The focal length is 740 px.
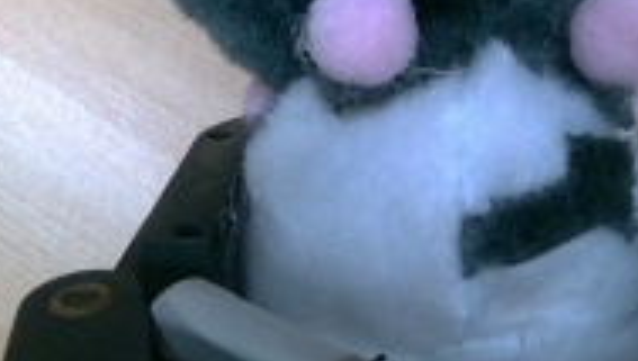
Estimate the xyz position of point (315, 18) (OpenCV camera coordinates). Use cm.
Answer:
(0.0, -1.4, 6.3)

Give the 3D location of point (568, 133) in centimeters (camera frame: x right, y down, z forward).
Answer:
(2.2, -0.4, 6.3)

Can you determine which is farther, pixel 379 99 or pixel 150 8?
pixel 150 8

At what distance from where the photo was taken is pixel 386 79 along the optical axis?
0.209ft

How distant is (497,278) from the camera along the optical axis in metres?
0.06

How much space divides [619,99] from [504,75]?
12mm

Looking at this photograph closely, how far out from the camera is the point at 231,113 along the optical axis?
17.7 cm

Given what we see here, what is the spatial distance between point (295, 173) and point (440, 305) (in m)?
0.02

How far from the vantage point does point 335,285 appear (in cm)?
7.0

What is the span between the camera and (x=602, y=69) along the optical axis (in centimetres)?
6.2

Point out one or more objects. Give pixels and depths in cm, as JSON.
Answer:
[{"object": "fluffy grey-and-white plush toy", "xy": [447, 82], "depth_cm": 6.3}]

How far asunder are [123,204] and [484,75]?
13.7 cm

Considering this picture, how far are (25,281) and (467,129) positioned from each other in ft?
0.51

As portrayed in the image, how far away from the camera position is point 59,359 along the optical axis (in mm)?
64

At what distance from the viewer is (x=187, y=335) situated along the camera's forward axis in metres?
0.07

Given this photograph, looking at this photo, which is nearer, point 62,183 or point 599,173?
point 599,173

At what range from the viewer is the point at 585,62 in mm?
62
